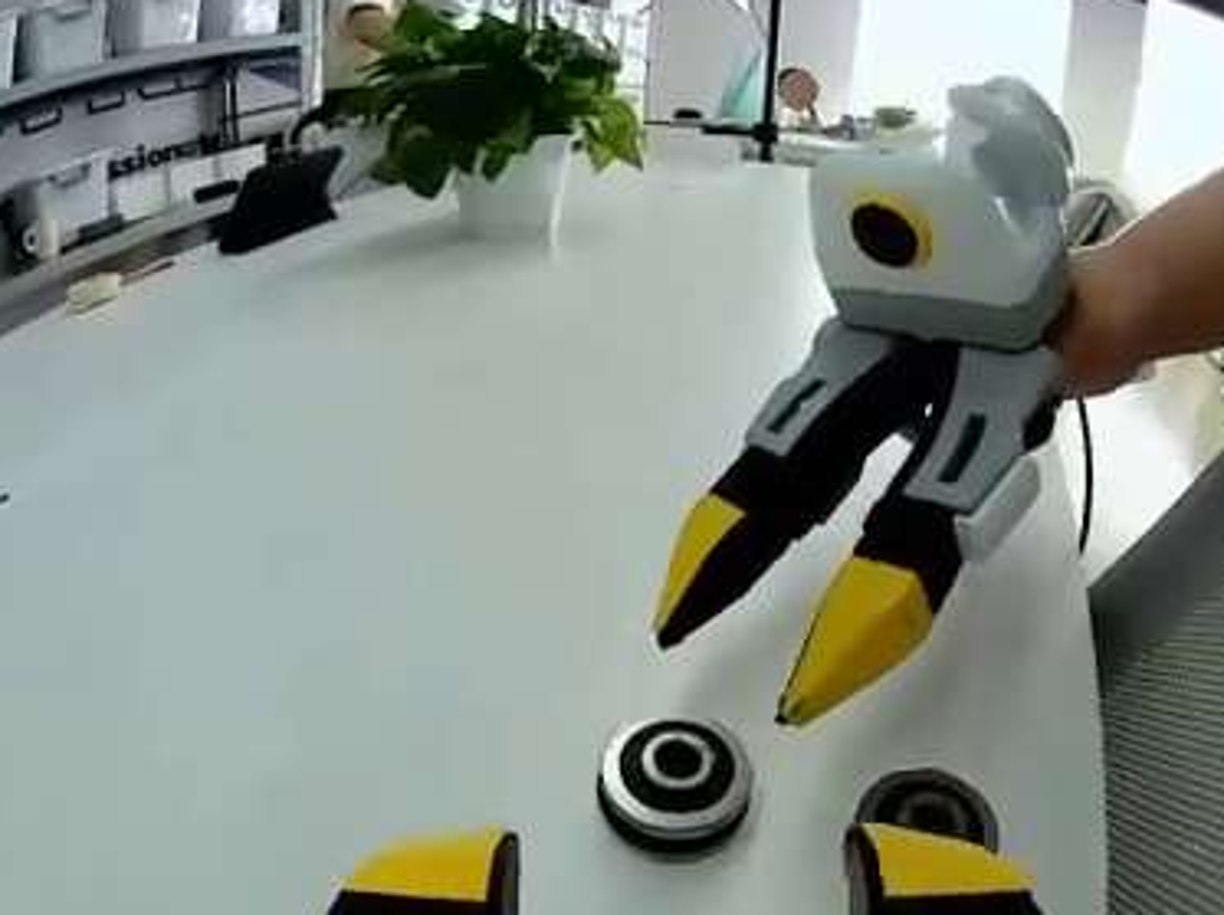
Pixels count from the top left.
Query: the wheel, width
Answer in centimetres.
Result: 4.1 centimetres.
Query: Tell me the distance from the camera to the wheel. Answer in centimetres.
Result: 17.4 centimetres.
